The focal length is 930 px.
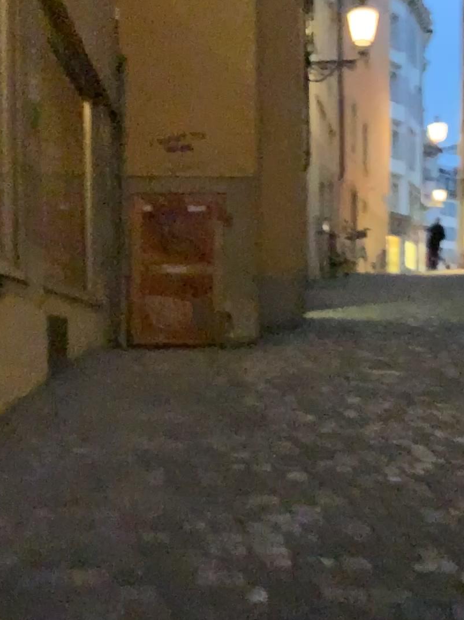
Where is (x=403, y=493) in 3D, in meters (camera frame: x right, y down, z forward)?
(0.56, 0.60, 2.99)

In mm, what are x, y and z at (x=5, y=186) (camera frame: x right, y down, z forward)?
(-1154, -624, 4843)

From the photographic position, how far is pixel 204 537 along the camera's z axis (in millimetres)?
2579

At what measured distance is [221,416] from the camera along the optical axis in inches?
174

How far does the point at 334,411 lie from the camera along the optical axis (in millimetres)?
4517

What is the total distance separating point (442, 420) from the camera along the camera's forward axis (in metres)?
4.27

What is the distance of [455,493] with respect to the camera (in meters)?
2.99

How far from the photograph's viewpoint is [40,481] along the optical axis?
3.20 m

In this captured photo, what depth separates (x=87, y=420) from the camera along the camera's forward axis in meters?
4.22

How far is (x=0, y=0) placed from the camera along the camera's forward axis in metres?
4.80

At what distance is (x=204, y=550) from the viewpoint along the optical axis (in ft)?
8.09
